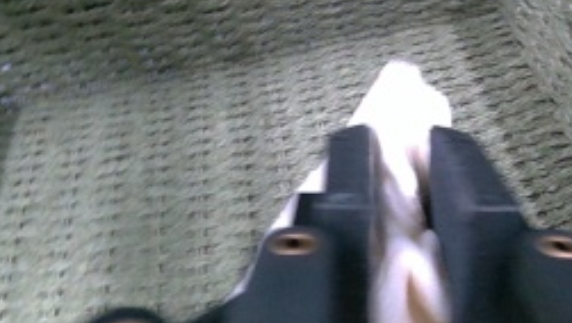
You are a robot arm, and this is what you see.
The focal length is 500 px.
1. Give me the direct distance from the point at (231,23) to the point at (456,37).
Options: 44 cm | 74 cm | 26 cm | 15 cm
15 cm
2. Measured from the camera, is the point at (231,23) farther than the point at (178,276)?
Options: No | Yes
Yes
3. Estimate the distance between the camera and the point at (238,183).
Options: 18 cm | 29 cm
29 cm
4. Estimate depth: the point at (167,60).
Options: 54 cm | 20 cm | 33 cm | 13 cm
33 cm
